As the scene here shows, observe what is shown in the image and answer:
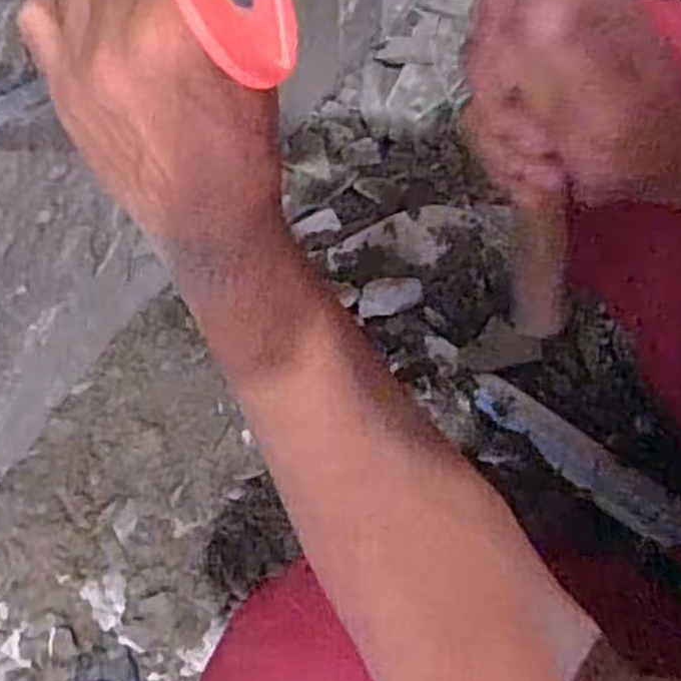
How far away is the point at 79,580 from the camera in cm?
64.9

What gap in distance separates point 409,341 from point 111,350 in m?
0.267

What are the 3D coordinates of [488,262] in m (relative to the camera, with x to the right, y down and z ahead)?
(0.143, -0.075, 0.772)

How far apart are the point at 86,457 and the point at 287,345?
0.401 metres

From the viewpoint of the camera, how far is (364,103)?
2.644 ft

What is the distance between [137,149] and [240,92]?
0.151 feet

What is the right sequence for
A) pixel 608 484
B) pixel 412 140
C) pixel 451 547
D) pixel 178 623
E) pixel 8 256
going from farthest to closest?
1. pixel 412 140
2. pixel 608 484
3. pixel 178 623
4. pixel 8 256
5. pixel 451 547

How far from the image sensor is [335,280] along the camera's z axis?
0.745 metres

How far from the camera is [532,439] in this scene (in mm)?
736

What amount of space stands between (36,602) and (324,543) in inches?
18.09

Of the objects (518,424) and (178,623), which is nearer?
(178,623)

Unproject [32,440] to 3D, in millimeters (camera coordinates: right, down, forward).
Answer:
(-255, 82, 662)

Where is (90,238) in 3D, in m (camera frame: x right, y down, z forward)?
(-0.175, -0.071, 0.554)

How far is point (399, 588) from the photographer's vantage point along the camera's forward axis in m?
0.289

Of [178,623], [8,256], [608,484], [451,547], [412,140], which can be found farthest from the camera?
[412,140]

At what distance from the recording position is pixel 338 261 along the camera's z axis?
0.747m

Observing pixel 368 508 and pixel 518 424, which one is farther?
pixel 518 424

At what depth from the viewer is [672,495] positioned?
0.723 metres

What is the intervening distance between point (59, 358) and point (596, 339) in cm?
48.1

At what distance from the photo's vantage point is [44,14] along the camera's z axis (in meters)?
0.301

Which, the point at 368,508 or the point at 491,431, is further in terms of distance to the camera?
the point at 491,431

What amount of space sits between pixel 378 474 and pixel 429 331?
459 millimetres

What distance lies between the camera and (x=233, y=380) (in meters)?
0.315
